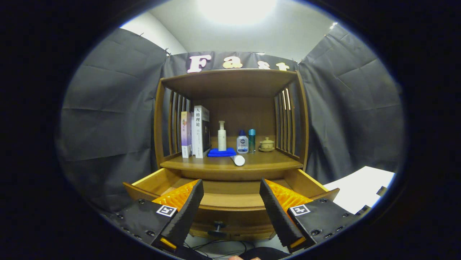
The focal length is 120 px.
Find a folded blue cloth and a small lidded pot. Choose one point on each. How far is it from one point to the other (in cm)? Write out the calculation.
Folded blue cloth: at (220, 153), depth ≈ 55.0 cm
Small lidded pot: at (266, 144), depth ≈ 60.5 cm
Difference across the image ≈ 23.8 cm
Depth difference = 60.5 − 55.0 = 5.5 cm
Total distance = √(difference across the image² + depth difference²) = √(23.8² + 5.5²) = 24.4 cm
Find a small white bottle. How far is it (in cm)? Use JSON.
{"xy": [242, 143], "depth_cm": 59.7}
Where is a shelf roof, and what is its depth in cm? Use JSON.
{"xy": [230, 81], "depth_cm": 45.2}
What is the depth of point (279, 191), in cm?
10.6
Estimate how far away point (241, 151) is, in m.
0.600
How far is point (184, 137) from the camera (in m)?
0.505
